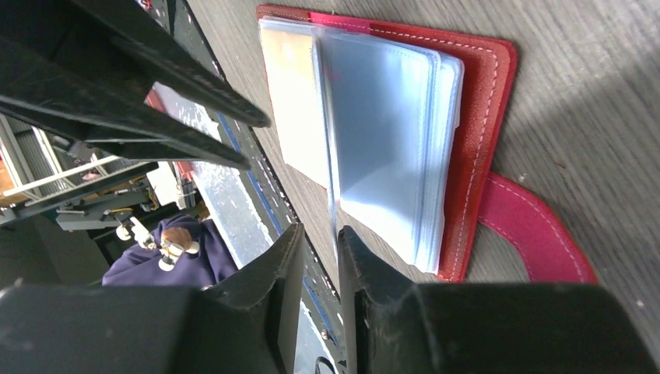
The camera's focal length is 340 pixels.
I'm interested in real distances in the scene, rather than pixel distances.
**Question:** How distant is point <381, 132> from point <480, 114>? A rough figure will do. Reply in plain English.
**Answer:** The 3D distance between point <480, 114> and point <381, 132> comes to 41 millimeters.

**Question:** Can you tell how far point <520, 146> is from the camera? A rough figure will do. Reply in plain English.
**Answer:** The depth of point <520, 146> is 101 millimeters.

**Question:** depth from camera for point <381, 132>
A rough figure will do. Reply in plain English.
**Answer:** The camera sees point <381, 132> at a depth of 134 millimeters.

**Question:** What's the distance from my viewpoint to point <408, 170>? A rough figure will do. Reply in plain English.
**Answer:** The depth of point <408, 170> is 129 millimeters.

**Question:** Straight-line distance, point <263, 19> to point <520, 146>? A rough figure will do. Reply in plain English.
**Answer:** The straight-line distance between point <263, 19> and point <520, 146> is 151 millimeters.

**Question:** Find the depth of point <654, 199>. A rough figure will do. Reply in plain English.
**Answer:** Looking through the camera, point <654, 199> is about 79 millimeters away.

**Question:** What's the z-distance of point <476, 160> from the camera? A rough figure will do. Reply in plain English.
**Answer:** In camera coordinates, point <476, 160> has a depth of 108 millimeters.

